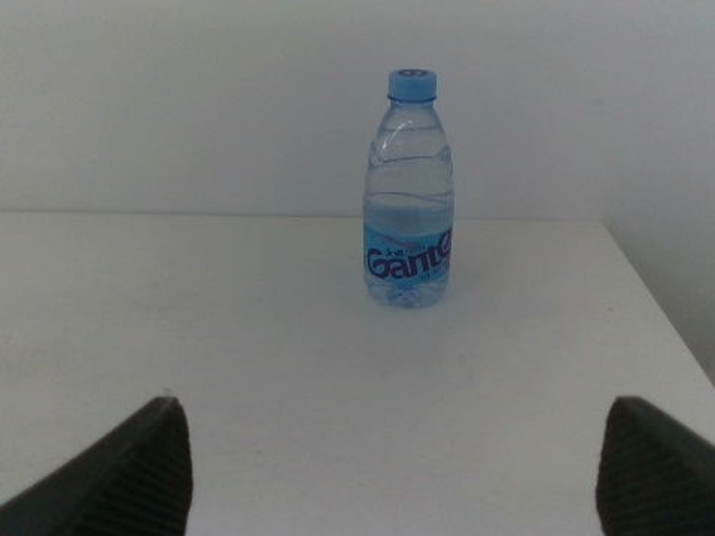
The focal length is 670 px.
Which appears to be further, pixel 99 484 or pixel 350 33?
pixel 350 33

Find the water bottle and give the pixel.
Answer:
(408, 194)

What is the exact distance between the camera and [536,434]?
379mm

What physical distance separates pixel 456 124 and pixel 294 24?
16.6cm

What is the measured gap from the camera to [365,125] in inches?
23.97

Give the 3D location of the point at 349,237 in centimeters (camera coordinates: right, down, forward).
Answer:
(-0.7, -2.8, 61.1)

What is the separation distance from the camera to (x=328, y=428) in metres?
0.379

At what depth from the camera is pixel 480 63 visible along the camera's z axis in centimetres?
58.2

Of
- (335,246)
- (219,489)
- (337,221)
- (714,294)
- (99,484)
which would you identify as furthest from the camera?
(714,294)

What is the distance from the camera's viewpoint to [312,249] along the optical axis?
0.587 m

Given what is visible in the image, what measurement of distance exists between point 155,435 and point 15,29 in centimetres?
58.0

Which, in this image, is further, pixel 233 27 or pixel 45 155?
pixel 45 155

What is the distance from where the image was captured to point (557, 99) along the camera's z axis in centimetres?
59.6

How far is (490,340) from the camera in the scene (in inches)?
18.28

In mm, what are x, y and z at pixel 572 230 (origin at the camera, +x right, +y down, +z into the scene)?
(202, -36, 635)

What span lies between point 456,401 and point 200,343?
0.175 metres

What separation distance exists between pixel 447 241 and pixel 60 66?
371 mm

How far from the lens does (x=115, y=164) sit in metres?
0.627
